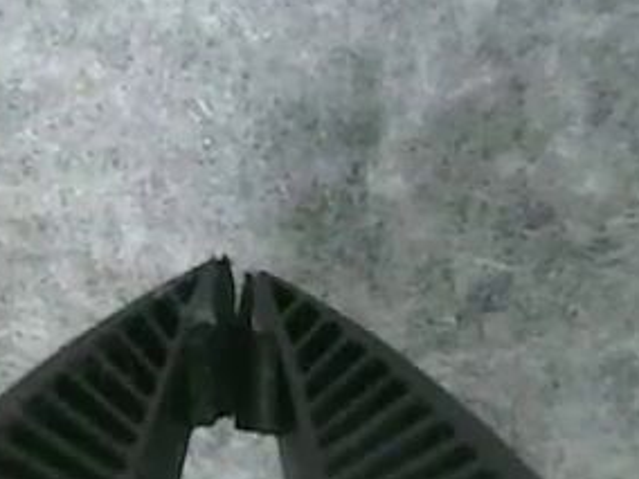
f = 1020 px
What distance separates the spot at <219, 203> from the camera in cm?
14.9 centimeters

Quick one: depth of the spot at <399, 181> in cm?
14.9 centimeters

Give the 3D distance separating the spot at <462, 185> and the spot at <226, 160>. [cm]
3.5 centimeters

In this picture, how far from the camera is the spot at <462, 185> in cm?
14.9 centimeters

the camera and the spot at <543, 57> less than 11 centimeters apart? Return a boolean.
False

